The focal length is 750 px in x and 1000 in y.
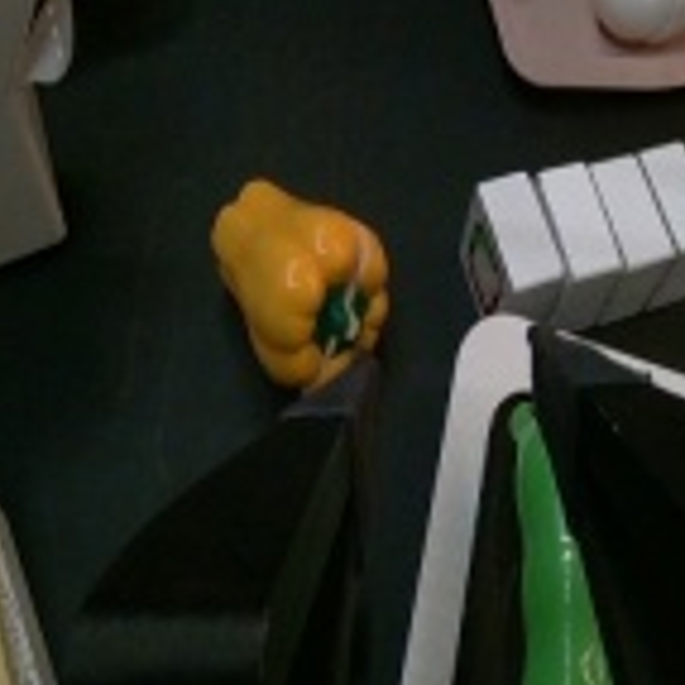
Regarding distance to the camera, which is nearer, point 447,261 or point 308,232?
point 308,232

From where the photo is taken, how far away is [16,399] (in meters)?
0.282

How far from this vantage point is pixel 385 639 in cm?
25.6

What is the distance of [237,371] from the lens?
0.287 meters

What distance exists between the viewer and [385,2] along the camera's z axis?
35.9cm

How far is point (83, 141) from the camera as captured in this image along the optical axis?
12.67 inches

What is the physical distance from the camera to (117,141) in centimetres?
32.3

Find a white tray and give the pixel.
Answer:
[443, 601]

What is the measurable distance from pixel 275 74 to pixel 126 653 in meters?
0.288

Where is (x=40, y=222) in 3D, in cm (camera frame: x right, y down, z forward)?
(-10.9, -3.3, 28.6)

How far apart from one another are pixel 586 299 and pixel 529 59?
113 mm

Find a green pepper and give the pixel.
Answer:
(548, 649)

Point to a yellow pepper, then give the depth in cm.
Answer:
(299,275), 24.5 cm

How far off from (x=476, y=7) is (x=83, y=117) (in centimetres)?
18.6

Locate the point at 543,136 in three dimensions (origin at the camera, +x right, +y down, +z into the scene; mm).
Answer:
(93, -72, 336)

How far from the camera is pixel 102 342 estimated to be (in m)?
0.291

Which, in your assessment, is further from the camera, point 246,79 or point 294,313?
point 246,79

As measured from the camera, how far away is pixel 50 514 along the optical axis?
0.268m

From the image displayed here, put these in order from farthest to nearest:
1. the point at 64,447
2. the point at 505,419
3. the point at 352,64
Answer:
the point at 352,64, the point at 64,447, the point at 505,419
